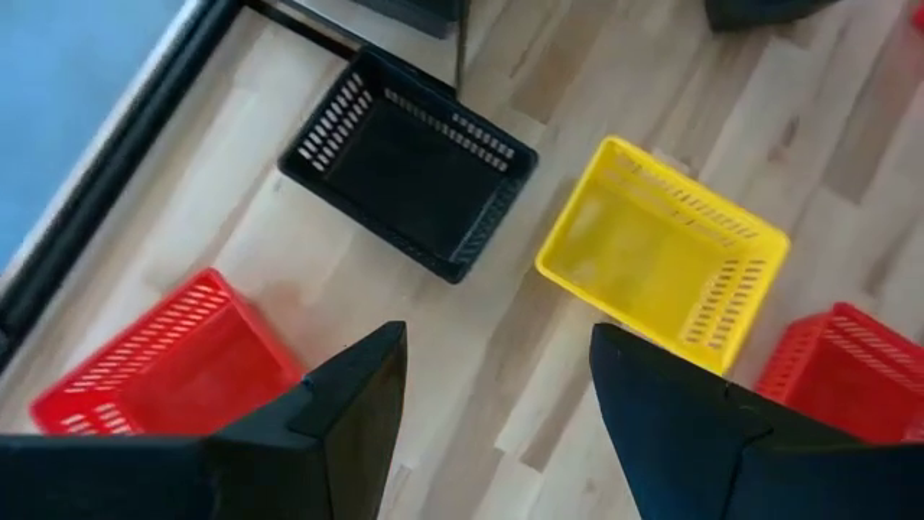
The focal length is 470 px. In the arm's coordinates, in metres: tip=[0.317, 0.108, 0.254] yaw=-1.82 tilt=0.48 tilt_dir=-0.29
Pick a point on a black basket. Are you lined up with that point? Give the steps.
Black basket: at (409, 182)
Spot straight below the gripper: (472, 331)
Gap right in the picture ≈ -0.051 m
Gap up in the picture ≈ 0.120 m
Picture right, in the arm's axes = (cos(yaw), sin(yaw)) = (cos(-1.82), sin(-1.82)) = (-0.247, -0.969)
Picture up, in the arm's axes = (-sin(yaw), cos(yaw)) = (0.969, -0.247)
Move = gap right * picture right + gap up * picture up = -0.051 * (-0.247, -0.969) + 0.120 * (0.969, -0.247) = (0.129, 0.020) m
Goal = tip + move = (0.317, 0.108) + (0.129, 0.020) = (0.446, 0.128) m
Length of the move = sqrt(0.129^2 + 0.020^2) = 0.131 m
Lined up (within 0.02 m)? 0.131 >= 0.02, so no
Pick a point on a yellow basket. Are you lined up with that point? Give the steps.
Yellow basket: at (664, 253)
Spot straight below the gripper: (472, 331)
Gap right in the picture ≈ 0.158 m
Gap up in the picture ≈ 0.063 m
Picture right, in the arm's axes = (cos(yaw), sin(yaw)) = (cos(-1.82), sin(-1.82)) = (-0.247, -0.969)
Picture up, in the arm's axes = (-sin(yaw), cos(yaw)) = (0.969, -0.247)
Move = gap right * picture right + gap up * picture up = 0.158 * (-0.247, -0.969) + 0.063 * (0.969, -0.247) = (0.022, -0.169) m
Goal = tip + move = (0.317, 0.108) + (0.022, -0.169) = (0.339, -0.061) m
Length of the move = sqrt(0.022^2 + (-0.169)^2) = 0.170 m
Lined up (within 0.02 m)? 0.170 >= 0.02, so no
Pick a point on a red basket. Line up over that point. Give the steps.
Red basket: at (159, 354)
Spot straight below the gripper: (472, 331)
Gap right in the picture ≈ -0.245 m
Gap up in the picture ≈ -0.018 m
Picture right, in the arm's axes = (cos(yaw), sin(yaw)) = (cos(-1.82), sin(-1.82)) = (-0.247, -0.969)
Picture up, in the arm's axes = (-sin(yaw), cos(yaw)) = (0.969, -0.247)
Move = gap right * picture right + gap up * picture up = -0.245 * (-0.247, -0.969) + (-0.018) * (0.969, -0.247) = (0.043, 0.242) m
Goal = tip + move = (0.317, 0.108) + (0.043, 0.242) = (0.360, 0.350) m
Length of the move = sqrt(0.043^2 + 0.242^2) = 0.246 m
Lined up already (within 0.02 m)? 0.246 >= 0.02, so no
